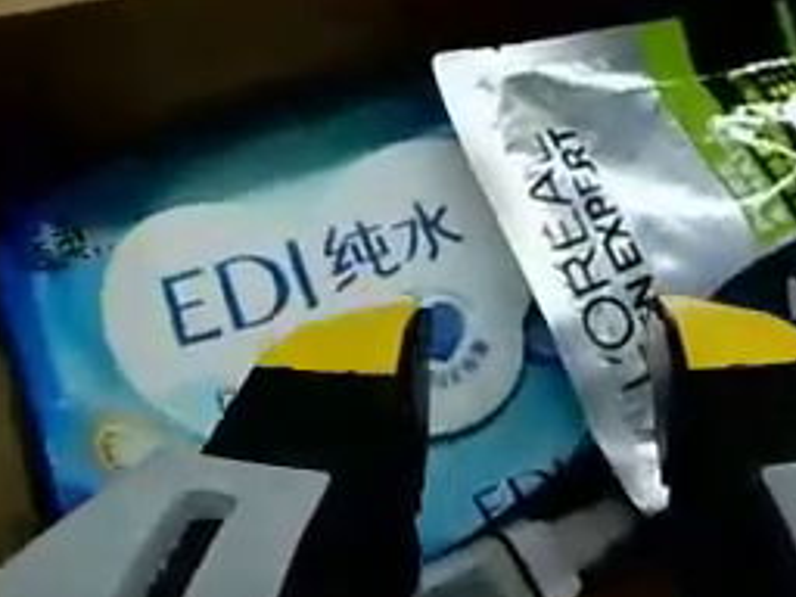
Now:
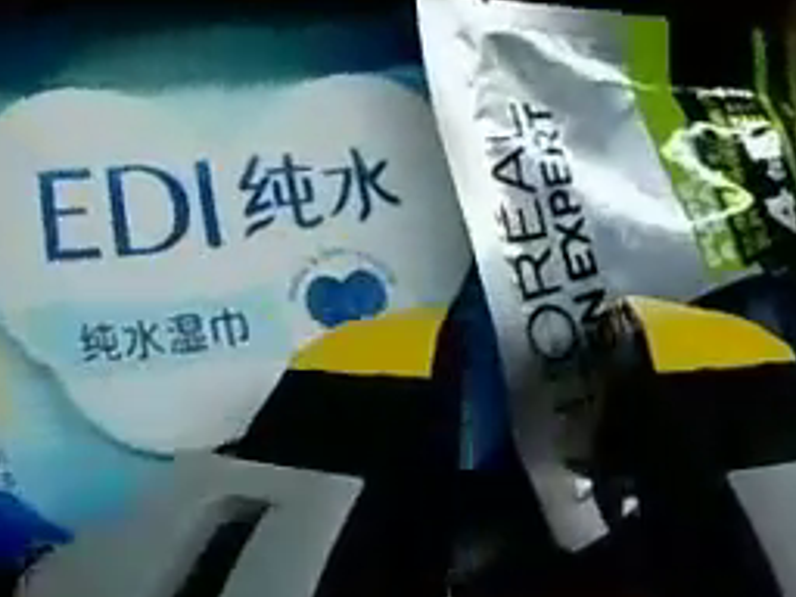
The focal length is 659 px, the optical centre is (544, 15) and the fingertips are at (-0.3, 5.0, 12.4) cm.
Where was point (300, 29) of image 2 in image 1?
[354, 112]
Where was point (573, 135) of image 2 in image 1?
[600, 146]
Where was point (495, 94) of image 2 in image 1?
[520, 128]
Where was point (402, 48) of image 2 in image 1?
[442, 108]
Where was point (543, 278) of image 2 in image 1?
[591, 275]
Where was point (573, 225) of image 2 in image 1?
[612, 224]
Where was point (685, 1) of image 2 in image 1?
out of view
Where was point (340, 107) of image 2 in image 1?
[398, 170]
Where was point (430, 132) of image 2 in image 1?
[469, 173]
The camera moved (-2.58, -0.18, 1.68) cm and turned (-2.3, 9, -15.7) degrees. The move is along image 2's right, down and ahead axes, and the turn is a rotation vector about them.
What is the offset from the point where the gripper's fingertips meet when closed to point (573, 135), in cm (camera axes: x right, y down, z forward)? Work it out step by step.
Match in image 1: (600, 146)
Lens distortion: small
Corrected for the turn = (600, 146) rotated by (2.3, -9, 15.7) degrees = (464, 115)
Disparity in x = 464 − 573 = -109 px
Pixels from centre = 464 − 544 = -80 px
Depth = (focal length × move right − pixels from centre × move ahead) / disparity = (659 × (-2.58) − (-80) × 1.68) / (-109) = (-1700.22 − (-134.4)) / (-109) = -1565.82 / (-109) = 14.4 cm
Right of the camera = (x − centre x) × depth / focal length = (573 − 544) × 14.4 / 659 = 0.6 cm
Down from the camera = (y − centre y) × depth / focal length = (135 − 15) × 14.4 / 659 = 2.6 cm
From the fingertips = (right, down, depth) − fingertips = (0.6, 2.6, 14.4) − (-0.3, 5.0, 12.4) = (0.9, -2.4, 2.0) cm
If I closed now, would that point be between the fingertips? no
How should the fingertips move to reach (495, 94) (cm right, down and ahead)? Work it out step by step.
Match in image 1: (520, 128)
Lens distortion: small
Corrected for the turn = (520, 128) rotated by (2.3, -9, 15.7) degrees = (390, 78)
Disparity in x = 390 − 495 = -105 px
Pixels from centre = 390 − 544 = -154 px
Depth = (focal length × move right − pixels from centre × move ahead) / disparity = (659 × (-2.58) − (-154) × 1.68) / (-105) = (-1700.22 − (-258.72)) / (-105) = -1441.5 / (-105) = 13.7 cm
Right of the camera = (x − centre x) × depth / focal length = (495 − 544) × 13.7 / 659 = -1.0 cm
Down from the camera = (y − centre y) × depth / focal length = (94 − 15) × 13.7 / 659 = 1.6 cm
From the fingertips = (right, down, depth) − fingertips = (-1.0, 1.6, 13.7) − (-0.3, 5.0, 12.4) = (-0.7, -3.4, 1.3) cm
If I closed now, would that point be between the fingertips? no
